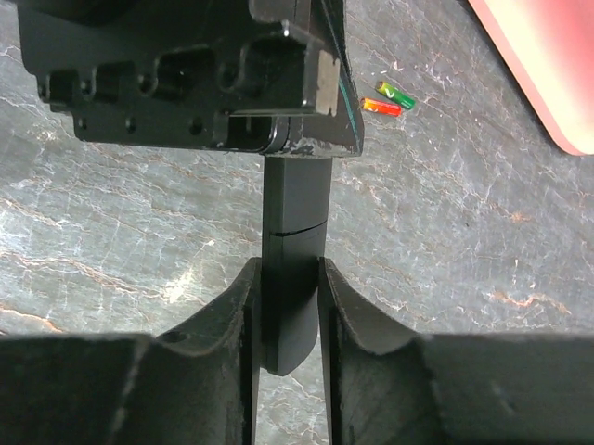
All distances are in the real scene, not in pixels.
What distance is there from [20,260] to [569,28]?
60.7 cm

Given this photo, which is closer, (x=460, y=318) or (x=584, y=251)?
(x=460, y=318)

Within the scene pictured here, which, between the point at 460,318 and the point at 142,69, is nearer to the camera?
the point at 142,69

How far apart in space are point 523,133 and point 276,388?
1.370ft

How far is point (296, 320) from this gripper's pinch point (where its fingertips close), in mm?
22

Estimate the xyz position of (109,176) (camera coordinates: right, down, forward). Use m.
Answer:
(-0.129, -0.032, 0.252)

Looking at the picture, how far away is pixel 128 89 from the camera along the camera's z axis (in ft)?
0.238

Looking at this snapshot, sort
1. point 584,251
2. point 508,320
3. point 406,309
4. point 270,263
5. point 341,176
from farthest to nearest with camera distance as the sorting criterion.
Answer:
point 584,251, point 508,320, point 406,309, point 341,176, point 270,263

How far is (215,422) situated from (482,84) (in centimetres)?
45.9

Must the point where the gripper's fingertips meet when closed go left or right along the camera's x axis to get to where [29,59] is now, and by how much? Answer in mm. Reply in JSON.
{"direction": "left", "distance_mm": 61}

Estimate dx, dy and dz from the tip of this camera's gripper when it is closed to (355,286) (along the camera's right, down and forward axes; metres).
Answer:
(0.060, 0.042, 0.196)

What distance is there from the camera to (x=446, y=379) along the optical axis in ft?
0.113

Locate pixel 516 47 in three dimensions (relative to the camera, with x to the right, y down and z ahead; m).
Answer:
(0.245, -0.194, 0.397)

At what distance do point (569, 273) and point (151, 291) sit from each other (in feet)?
1.784

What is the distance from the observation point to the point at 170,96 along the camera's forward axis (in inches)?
2.60

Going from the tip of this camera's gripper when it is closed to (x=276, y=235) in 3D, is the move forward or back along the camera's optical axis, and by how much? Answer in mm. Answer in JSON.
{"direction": "back", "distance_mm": 28}

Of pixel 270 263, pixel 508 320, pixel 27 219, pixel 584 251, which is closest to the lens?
pixel 270 263

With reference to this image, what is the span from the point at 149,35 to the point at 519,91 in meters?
0.502

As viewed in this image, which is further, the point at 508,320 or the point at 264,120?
the point at 508,320

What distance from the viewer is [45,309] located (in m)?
0.238

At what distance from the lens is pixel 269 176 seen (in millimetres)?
116

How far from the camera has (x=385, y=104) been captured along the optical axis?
1.118 feet

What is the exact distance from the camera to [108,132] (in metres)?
0.081

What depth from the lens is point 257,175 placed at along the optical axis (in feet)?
0.979

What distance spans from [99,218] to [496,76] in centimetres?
44.3

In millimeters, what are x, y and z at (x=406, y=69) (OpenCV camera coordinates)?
(112, -154, 364)

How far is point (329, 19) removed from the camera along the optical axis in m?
0.108
